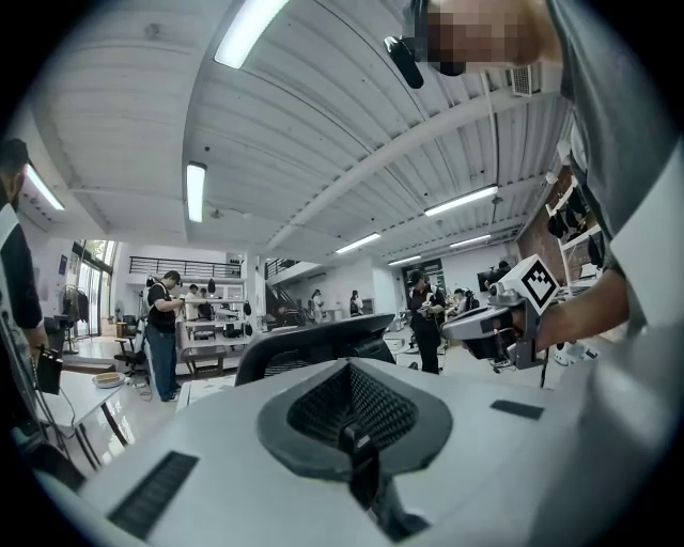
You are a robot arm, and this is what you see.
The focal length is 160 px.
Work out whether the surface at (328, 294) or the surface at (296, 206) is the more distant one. the surface at (328, 294)
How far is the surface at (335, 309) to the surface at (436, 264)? 12.0 feet
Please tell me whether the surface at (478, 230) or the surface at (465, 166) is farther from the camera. the surface at (478, 230)
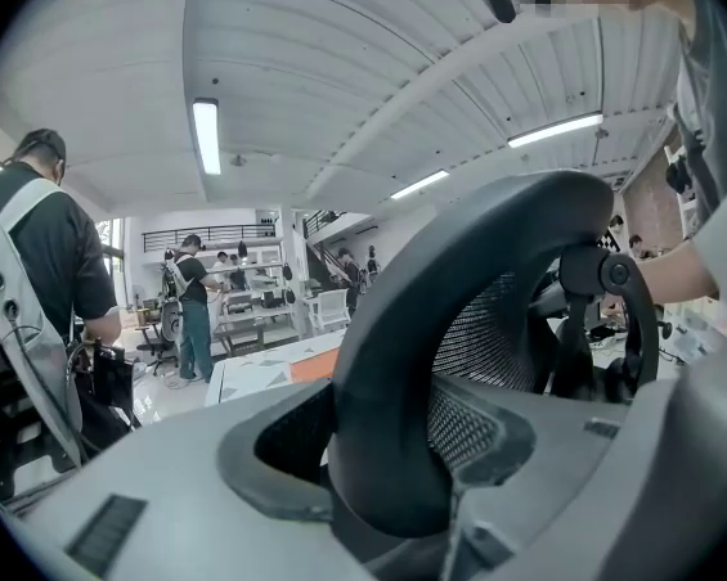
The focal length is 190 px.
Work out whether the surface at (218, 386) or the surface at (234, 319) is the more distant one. the surface at (234, 319)
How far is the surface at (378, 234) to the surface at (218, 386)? 16.3 feet
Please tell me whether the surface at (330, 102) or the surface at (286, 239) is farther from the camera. the surface at (286, 239)
